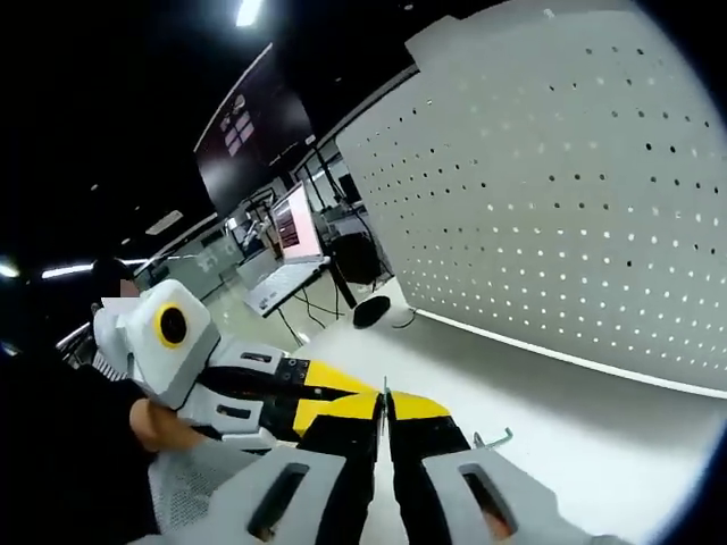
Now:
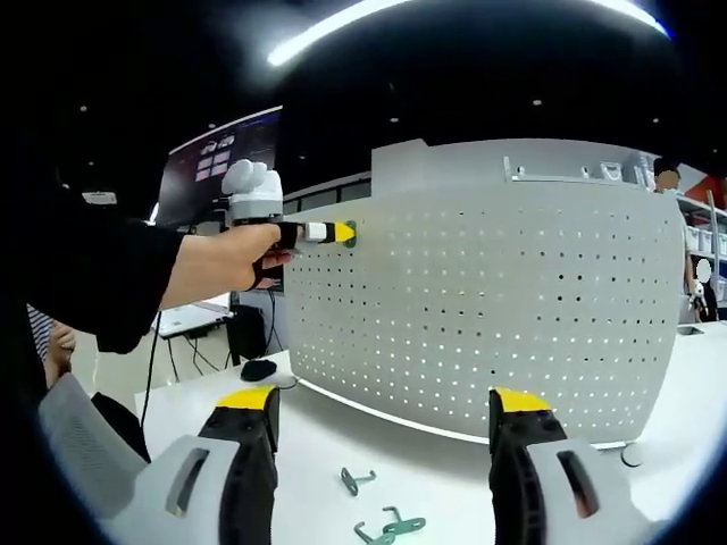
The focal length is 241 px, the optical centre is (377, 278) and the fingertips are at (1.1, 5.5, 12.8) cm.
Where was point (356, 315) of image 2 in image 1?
[448, 227]
